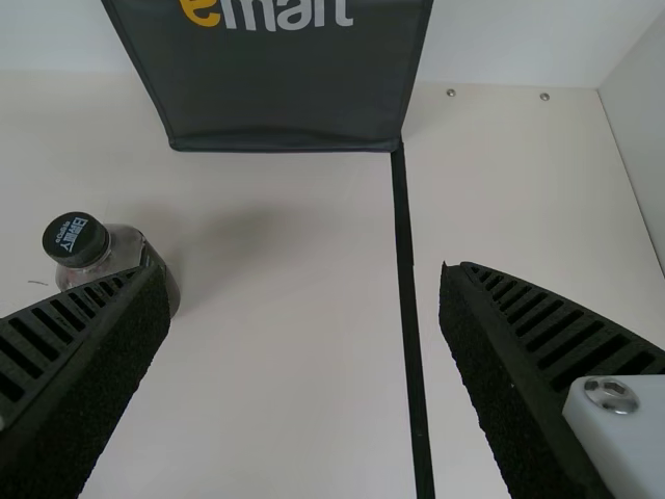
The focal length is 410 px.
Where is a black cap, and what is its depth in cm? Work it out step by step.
Position in the image: (75, 239)
Opposite edges: (55, 219), (96, 260)
Apparent span = √((96 - 55)² + (260 - 219)²) = 58 px
Real span ≈ 4.3 cm
Distance from the camera = focal length · real span / apparent span = 410 · 4.3 / 58 = 30.4 cm
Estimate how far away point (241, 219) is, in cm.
48.9
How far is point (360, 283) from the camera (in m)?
0.46
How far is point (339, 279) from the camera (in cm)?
46.2
